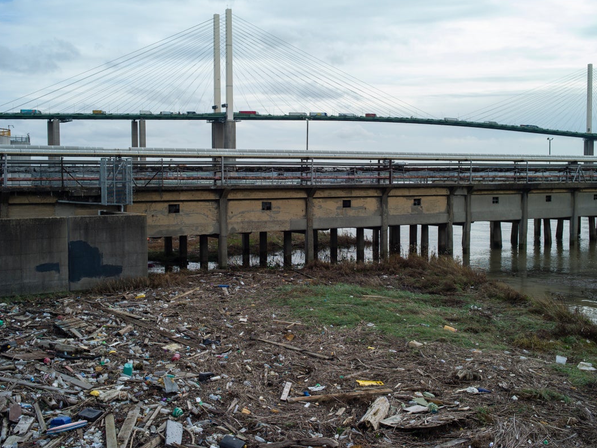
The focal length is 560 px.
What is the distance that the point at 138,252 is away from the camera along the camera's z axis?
15.7 m

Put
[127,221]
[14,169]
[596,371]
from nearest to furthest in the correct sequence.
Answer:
[596,371]
[127,221]
[14,169]

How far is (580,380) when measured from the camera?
897 centimetres

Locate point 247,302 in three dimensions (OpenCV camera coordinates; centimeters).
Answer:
(-129, 197, 1404)

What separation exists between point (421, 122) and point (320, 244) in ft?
153

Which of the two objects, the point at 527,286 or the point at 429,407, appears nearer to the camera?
the point at 429,407

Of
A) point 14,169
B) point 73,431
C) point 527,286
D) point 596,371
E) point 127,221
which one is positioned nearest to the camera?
point 73,431

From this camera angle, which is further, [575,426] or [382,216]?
[382,216]

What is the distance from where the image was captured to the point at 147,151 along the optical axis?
23037 mm

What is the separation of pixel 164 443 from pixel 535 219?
30780mm

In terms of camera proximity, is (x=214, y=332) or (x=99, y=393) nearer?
(x=99, y=393)

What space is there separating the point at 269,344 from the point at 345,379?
215 centimetres

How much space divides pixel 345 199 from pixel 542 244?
17.1 meters

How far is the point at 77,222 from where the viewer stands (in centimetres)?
1485

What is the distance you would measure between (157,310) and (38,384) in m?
4.80

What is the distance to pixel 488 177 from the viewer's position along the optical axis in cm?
3103

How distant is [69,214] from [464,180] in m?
22.0

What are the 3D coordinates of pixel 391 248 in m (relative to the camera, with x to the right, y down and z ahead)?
(4.48, 1.17, 26.80)

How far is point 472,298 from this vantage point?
16182 mm

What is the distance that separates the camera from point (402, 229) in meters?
51.6

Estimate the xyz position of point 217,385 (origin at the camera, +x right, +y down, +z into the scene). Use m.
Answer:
(-1.21, 2.43, 8.39)

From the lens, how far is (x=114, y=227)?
15425mm

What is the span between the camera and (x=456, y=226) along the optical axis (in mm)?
49452
